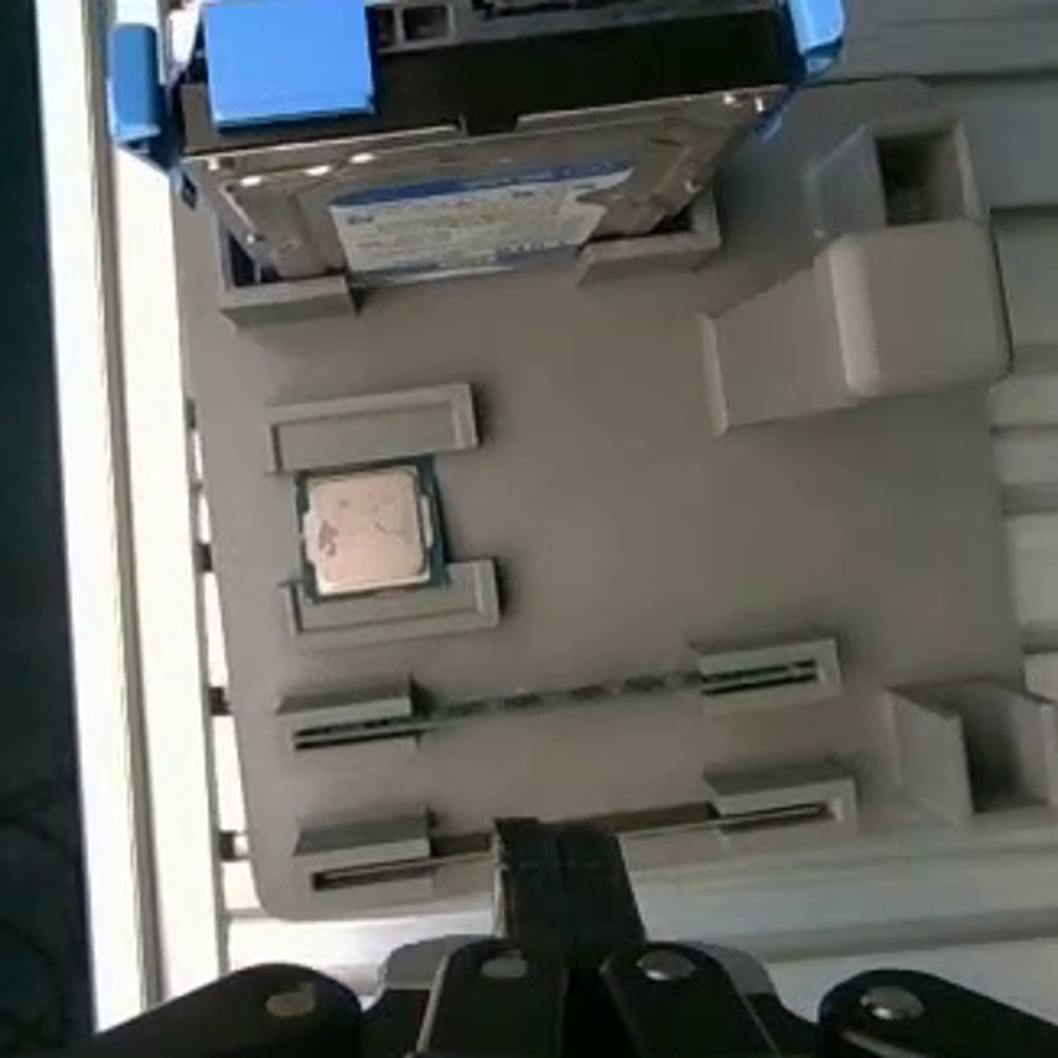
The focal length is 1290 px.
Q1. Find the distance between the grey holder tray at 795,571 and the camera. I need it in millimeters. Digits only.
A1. 354

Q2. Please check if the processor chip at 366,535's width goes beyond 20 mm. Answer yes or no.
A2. yes

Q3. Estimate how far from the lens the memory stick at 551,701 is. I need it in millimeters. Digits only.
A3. 341

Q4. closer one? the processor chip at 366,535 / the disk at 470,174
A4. disk

